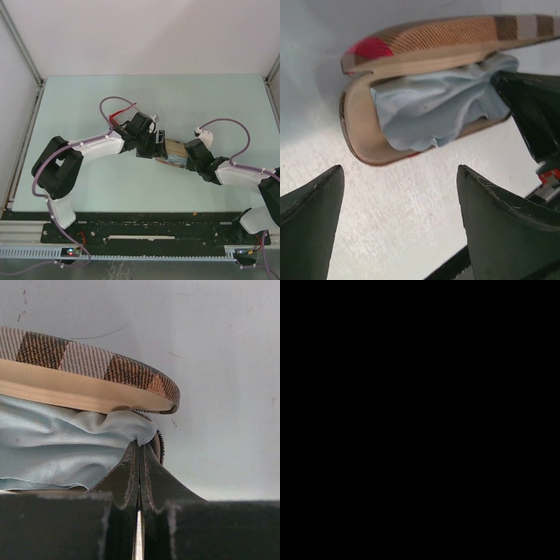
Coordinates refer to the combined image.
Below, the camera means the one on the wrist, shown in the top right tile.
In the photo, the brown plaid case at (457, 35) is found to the right of the gripper.
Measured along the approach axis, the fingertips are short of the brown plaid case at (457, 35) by 0.9 inches.
